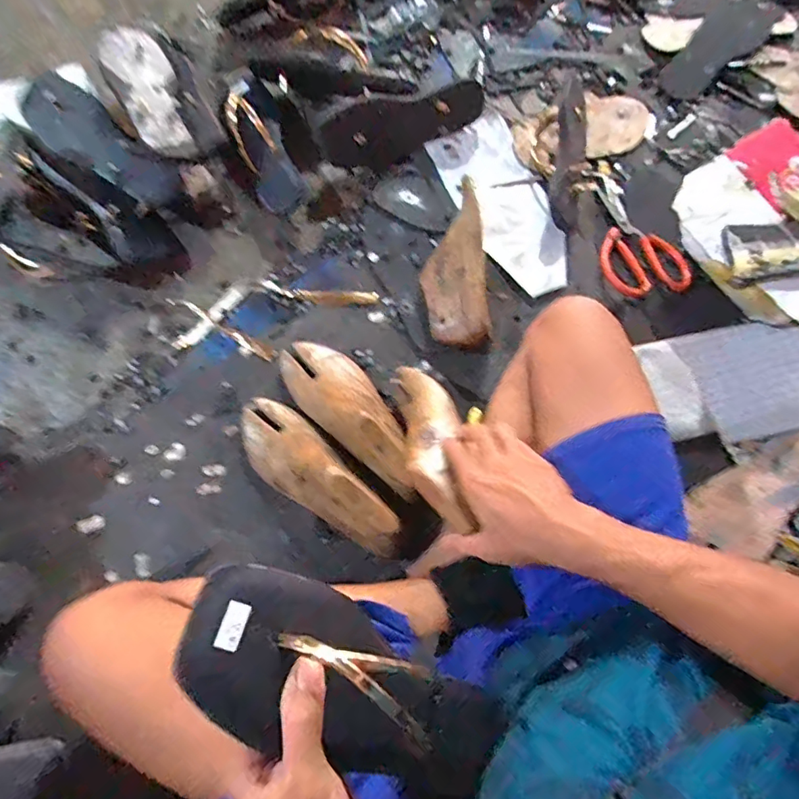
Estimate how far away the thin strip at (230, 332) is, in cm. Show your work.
Endpoints: (167, 299), (274, 359)
Actual span ≈ 15.9 cm
Apparent span = sqrt((274 - 167)^2 + (359 - 299)^2) = 123 px
Focal length ≈ 500 px
Depth = focal length * actual span / apparent span = 500 * 15.9 / 123 = 64.6 cm
